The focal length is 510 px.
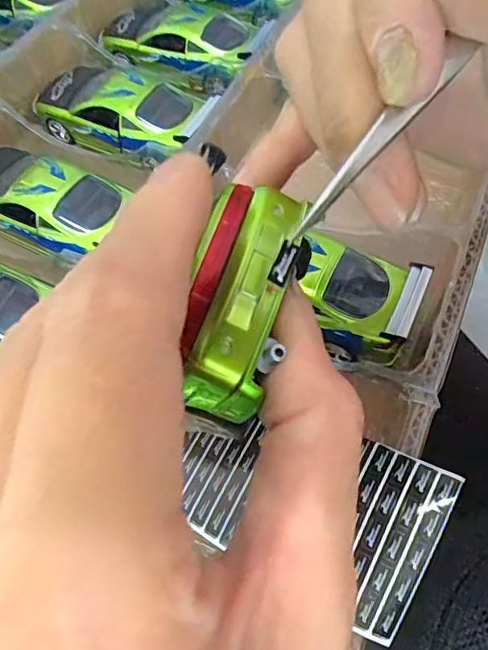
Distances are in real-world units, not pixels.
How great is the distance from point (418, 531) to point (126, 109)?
27.2cm

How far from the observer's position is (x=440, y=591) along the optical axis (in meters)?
0.387

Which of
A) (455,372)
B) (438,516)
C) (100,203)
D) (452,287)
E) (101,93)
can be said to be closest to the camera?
(438,516)

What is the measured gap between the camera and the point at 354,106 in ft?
0.338

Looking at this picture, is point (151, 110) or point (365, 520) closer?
point (365, 520)

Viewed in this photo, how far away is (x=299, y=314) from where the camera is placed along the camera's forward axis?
0.102 metres

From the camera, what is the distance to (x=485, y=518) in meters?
0.419

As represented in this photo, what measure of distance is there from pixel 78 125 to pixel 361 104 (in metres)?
0.264

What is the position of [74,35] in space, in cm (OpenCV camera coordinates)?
(-11.3, -19.3, 33.9)

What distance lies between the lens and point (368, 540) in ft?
0.520

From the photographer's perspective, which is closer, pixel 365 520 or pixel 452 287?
pixel 365 520

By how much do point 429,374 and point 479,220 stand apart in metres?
0.084

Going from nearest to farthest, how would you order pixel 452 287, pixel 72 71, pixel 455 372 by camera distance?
pixel 452 287 → pixel 72 71 → pixel 455 372

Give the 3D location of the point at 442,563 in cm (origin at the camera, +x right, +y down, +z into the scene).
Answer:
(15.6, 18.8, 40.0)

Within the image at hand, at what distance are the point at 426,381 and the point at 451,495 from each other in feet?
0.182

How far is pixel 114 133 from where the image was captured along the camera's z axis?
309mm

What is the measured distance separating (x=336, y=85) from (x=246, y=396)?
67 millimetres

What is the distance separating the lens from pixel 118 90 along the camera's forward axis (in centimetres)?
30.6

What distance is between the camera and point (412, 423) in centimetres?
19.3

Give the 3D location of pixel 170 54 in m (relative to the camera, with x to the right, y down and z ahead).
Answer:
(-0.051, -0.186, 0.348)

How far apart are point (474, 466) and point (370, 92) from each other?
428mm

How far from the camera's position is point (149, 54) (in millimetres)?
353

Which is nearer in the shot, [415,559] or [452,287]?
[415,559]
